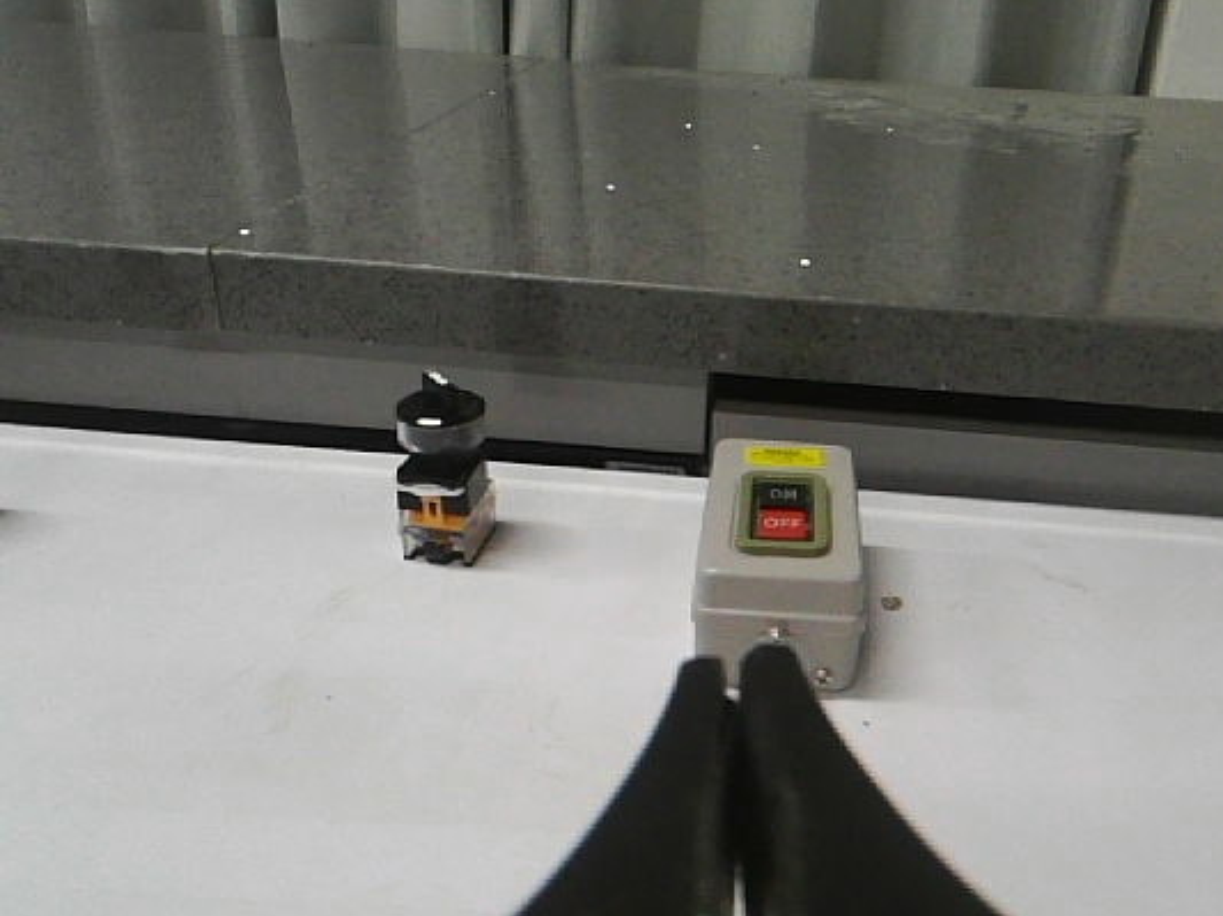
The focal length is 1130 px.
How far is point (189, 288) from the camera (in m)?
0.507
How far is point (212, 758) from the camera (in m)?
0.355
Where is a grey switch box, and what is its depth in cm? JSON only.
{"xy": [781, 563], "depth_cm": 38.2}
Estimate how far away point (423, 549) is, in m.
0.455
